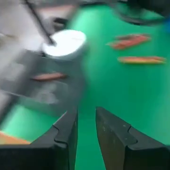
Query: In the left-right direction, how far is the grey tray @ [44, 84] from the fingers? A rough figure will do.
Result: 4 inches left
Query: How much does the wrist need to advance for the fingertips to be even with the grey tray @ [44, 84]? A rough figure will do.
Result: 12 inches
